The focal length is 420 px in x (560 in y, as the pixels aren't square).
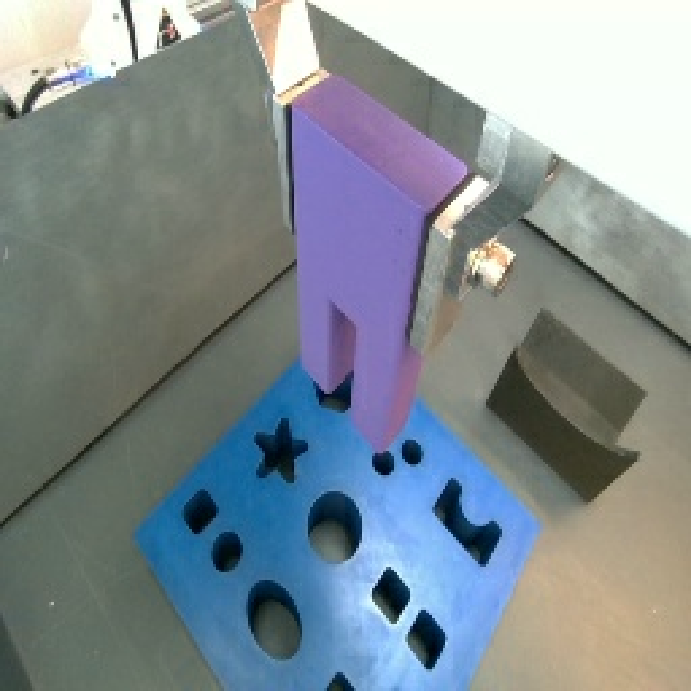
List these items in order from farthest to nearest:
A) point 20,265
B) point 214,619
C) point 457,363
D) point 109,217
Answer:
point 457,363, point 109,217, point 20,265, point 214,619

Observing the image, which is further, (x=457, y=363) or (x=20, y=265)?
(x=457, y=363)

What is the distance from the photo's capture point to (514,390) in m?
0.413

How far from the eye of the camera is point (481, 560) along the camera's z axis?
35.6cm

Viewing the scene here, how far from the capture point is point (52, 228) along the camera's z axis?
1.189 ft

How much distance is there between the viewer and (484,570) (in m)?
0.323

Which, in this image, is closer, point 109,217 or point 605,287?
point 109,217

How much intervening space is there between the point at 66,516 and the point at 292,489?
0.673ft

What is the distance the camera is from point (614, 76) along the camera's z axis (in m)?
0.062

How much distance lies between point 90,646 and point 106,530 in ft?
0.224

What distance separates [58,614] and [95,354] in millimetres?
165

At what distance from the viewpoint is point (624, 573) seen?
379mm

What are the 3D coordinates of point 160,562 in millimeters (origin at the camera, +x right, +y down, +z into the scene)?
(-130, 118, 308)

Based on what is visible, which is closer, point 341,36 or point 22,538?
point 22,538

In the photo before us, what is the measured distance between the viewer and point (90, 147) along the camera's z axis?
375 mm

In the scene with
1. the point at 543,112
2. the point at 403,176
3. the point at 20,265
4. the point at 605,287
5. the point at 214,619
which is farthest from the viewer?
the point at 605,287

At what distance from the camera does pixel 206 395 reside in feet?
1.413

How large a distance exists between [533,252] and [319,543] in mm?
406

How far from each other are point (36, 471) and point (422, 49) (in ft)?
1.370

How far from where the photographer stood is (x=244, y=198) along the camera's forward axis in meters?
0.471

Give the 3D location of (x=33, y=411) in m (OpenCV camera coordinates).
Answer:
(-0.262, 0.041, 0.361)

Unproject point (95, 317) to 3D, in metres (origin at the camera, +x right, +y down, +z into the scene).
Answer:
(-0.224, -0.022, 0.389)

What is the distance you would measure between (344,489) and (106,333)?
24.9cm
